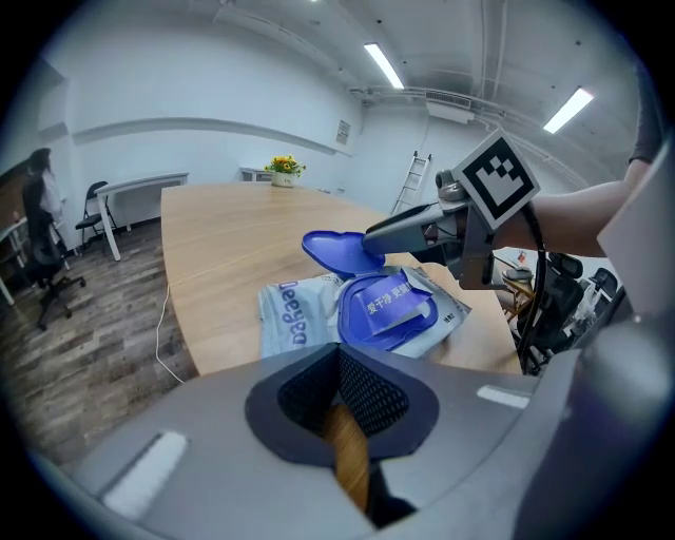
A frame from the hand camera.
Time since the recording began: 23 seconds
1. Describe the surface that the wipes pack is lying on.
The pack is lying on a light wooden table.
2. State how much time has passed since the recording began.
23 seconds
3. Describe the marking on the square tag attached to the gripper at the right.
a black-and-white blocky code pattern
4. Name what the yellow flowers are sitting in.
a whitish pot
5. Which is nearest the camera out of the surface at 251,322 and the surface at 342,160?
The surface at 251,322.
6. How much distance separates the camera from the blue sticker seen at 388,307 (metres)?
0.12 meters.
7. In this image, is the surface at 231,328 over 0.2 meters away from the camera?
No.
